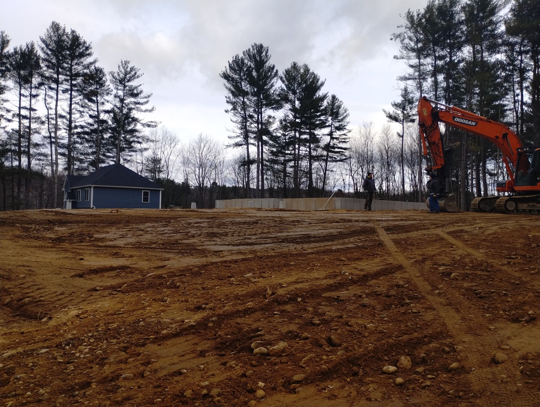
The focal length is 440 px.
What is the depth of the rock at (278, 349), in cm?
397.5
